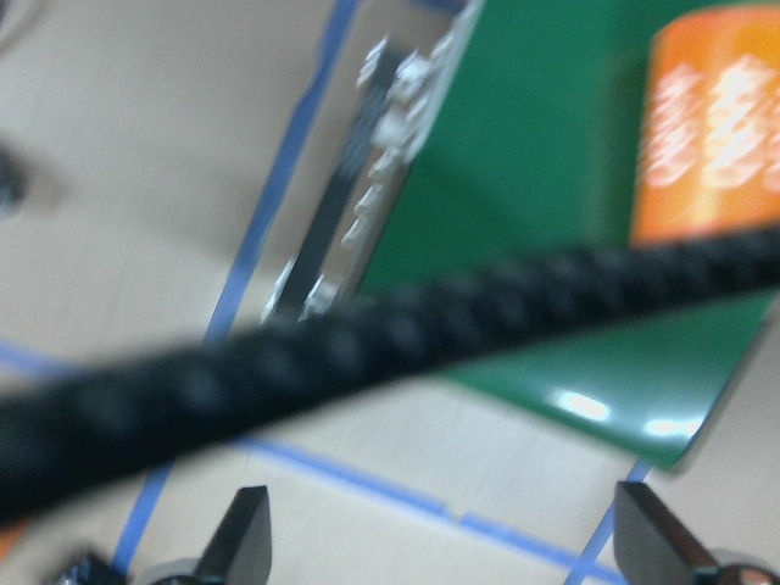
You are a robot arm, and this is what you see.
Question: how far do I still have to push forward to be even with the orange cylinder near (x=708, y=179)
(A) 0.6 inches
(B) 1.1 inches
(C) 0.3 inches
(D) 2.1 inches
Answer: D

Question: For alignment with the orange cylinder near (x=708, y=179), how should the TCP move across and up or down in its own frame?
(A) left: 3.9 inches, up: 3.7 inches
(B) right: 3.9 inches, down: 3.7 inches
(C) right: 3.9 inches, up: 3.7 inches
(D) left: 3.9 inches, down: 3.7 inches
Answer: C

